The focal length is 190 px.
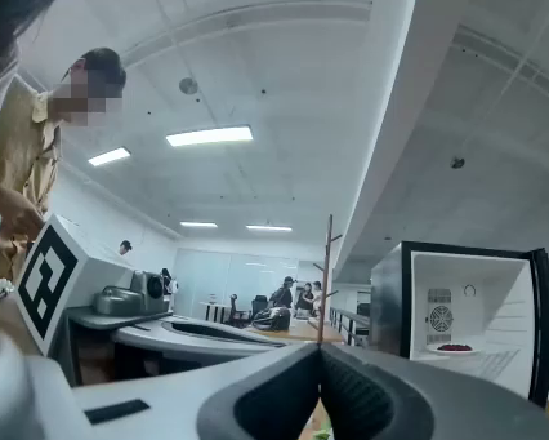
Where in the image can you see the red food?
(455, 347)

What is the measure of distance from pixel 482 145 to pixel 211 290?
5.695 m

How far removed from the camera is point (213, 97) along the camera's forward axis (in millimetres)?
2127

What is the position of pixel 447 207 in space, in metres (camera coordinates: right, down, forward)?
(2.908, -0.335, 2.529)

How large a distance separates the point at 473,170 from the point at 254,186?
343.4cm

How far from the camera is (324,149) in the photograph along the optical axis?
245.7 centimetres

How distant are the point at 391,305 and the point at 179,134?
2.674 metres

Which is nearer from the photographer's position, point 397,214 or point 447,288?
point 447,288

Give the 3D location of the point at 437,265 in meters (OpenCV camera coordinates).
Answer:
(0.405, 0.103, 0.370)

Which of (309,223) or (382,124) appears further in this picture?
(309,223)

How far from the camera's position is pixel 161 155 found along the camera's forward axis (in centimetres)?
315.8

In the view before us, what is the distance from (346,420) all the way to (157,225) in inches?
221.01

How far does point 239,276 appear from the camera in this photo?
4.623 m

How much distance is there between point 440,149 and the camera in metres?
1.784

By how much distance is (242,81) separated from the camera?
6.267 feet

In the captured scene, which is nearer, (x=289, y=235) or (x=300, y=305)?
(x=300, y=305)

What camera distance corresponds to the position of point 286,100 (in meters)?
2.001

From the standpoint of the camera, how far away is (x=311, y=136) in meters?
2.344
